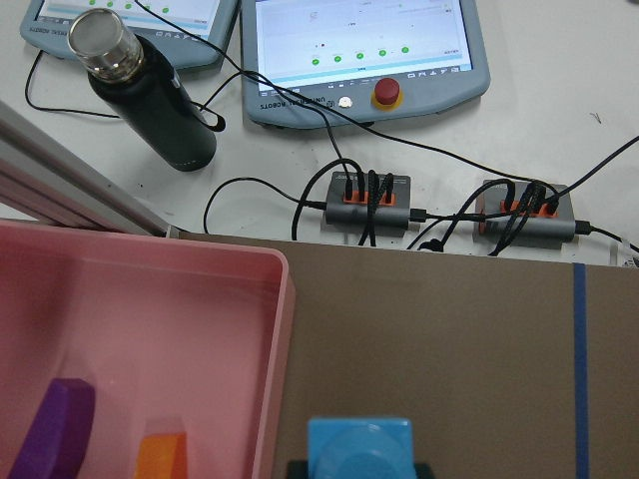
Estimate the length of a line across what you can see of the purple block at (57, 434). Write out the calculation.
Real span ≈ 4.9 cm
Edge pixels: (32, 423), (86, 447)
Span in the image = sqrt((86 - 32)^2 + (447 - 423)^2) = 59 px
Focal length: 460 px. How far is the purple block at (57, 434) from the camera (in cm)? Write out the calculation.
Depth = focal length * real span / span in the image = 460 * 4.9 / 59 = 38.2 cm
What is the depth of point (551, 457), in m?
0.37
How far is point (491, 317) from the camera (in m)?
0.41
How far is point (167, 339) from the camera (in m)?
0.42
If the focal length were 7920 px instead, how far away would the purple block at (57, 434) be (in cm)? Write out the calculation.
Depth = focal length * real span / span in the image = 7920 * 4.9 / 59 = 657.8 cm
